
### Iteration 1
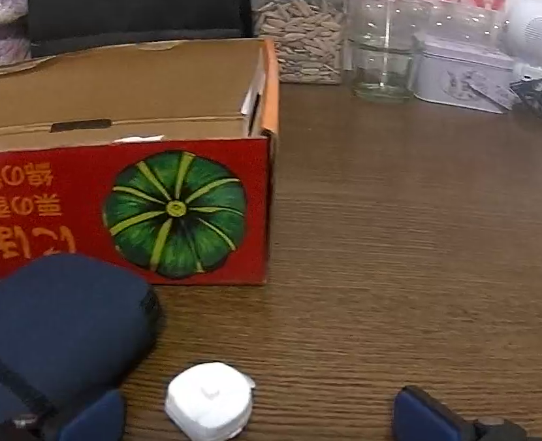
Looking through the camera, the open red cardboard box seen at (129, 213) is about 19.5 cm away.
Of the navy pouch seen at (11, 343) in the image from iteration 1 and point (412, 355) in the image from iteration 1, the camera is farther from point (412, 355) in the image from iteration 1.
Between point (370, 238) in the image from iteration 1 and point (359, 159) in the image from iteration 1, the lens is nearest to point (370, 238) in the image from iteration 1.

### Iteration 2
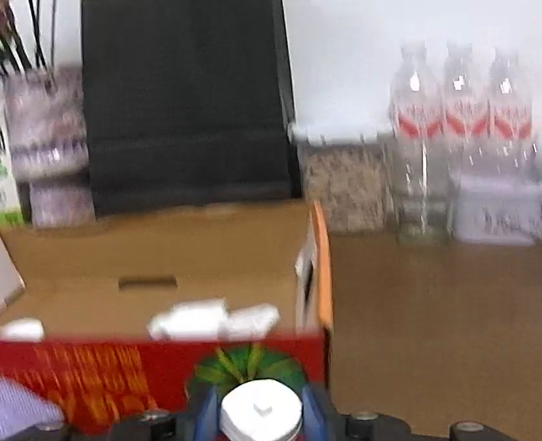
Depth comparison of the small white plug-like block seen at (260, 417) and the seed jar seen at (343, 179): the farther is the seed jar.

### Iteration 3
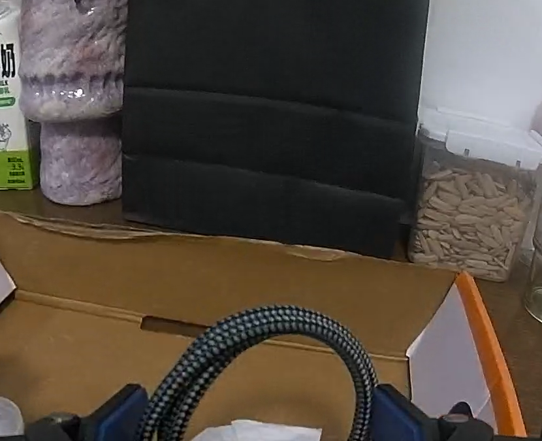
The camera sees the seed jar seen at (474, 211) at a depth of 37.7 cm.
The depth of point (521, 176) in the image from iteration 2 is 55.6 cm.

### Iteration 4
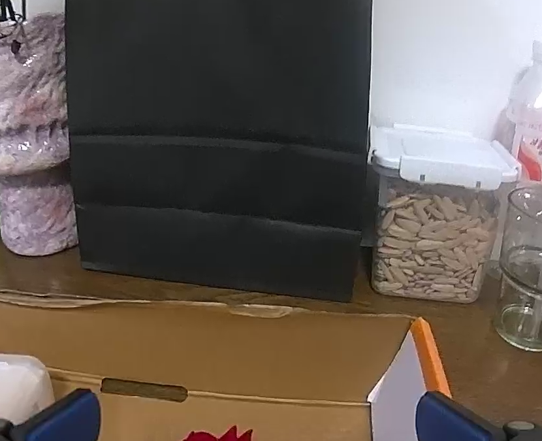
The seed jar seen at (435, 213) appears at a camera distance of 36.4 cm.
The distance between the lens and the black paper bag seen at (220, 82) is 36.0 cm.
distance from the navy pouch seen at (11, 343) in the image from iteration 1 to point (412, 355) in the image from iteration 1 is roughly 14.9 cm
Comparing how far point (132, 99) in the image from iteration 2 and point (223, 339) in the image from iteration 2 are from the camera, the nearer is point (223, 339) in the image from iteration 2.
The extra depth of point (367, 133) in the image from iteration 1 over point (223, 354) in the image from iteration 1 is 21.4 cm.
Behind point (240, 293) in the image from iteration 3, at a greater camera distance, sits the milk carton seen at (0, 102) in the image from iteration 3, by 19.0 cm.
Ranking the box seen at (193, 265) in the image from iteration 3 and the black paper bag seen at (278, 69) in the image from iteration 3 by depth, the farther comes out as the black paper bag.
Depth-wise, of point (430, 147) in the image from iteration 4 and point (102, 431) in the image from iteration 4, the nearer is point (102, 431) in the image from iteration 4.
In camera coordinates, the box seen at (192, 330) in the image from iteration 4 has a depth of 27.1 cm.
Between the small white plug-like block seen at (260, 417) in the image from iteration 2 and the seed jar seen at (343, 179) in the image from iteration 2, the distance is 45.7 cm.
